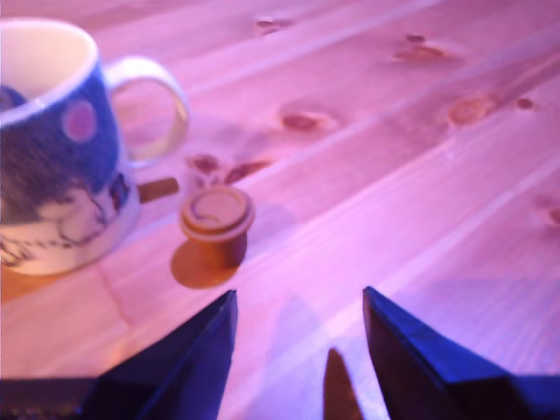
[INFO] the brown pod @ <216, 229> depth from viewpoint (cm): 15
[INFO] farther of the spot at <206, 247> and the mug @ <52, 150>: spot at <206, 247>
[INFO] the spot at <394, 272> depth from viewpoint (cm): 17
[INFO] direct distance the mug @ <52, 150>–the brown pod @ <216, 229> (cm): 6
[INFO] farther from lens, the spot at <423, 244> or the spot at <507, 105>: spot at <507, 105>
